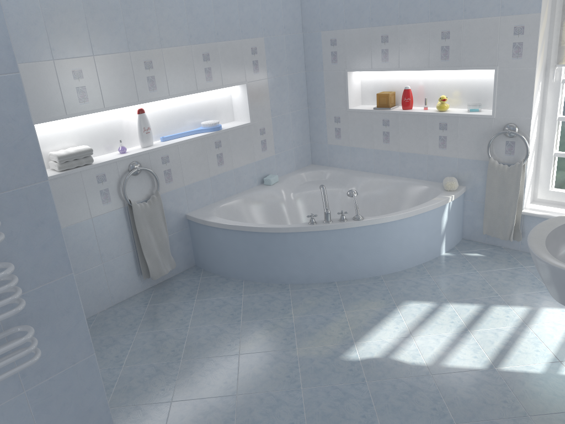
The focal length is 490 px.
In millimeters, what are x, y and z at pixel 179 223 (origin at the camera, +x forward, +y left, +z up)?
(3759, 790, -87)

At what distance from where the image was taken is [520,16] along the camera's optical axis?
3189 mm

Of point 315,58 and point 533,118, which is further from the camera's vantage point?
point 315,58

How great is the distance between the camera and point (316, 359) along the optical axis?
2.70 meters

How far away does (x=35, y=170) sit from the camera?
5.02 ft

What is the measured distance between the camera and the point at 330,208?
14.2 feet

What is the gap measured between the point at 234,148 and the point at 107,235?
1.27 m

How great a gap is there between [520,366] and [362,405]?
0.86 meters

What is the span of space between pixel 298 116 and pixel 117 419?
9.93 ft

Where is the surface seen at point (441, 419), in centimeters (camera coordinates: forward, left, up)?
(222, -72, -94)

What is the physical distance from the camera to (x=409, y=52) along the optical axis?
3.78 metres

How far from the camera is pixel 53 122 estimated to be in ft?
10.2

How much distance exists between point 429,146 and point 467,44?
2.64 feet

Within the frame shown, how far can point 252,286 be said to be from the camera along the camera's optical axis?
3533 millimetres

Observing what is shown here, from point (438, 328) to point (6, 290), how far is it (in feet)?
7.54

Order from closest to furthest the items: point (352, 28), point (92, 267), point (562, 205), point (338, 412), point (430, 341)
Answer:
point (338, 412) < point (430, 341) < point (92, 267) < point (562, 205) < point (352, 28)

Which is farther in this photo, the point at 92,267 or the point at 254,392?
the point at 92,267

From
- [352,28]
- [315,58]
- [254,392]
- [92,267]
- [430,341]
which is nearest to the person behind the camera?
[254,392]

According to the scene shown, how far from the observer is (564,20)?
3.17m

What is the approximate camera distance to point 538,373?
8.01 feet

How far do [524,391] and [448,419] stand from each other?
1.42 feet

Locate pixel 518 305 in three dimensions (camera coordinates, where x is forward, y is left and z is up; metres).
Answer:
(3.01, -1.46, -0.58)
